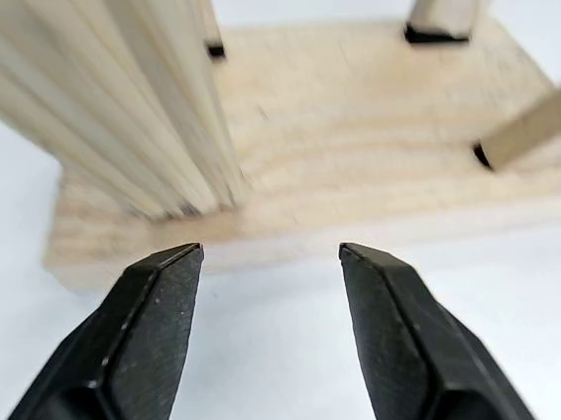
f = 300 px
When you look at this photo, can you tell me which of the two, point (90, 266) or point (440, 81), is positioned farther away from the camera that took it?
Point (440, 81)
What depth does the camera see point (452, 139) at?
0.162m
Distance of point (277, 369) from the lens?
0.120m
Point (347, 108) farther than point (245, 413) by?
0.061m
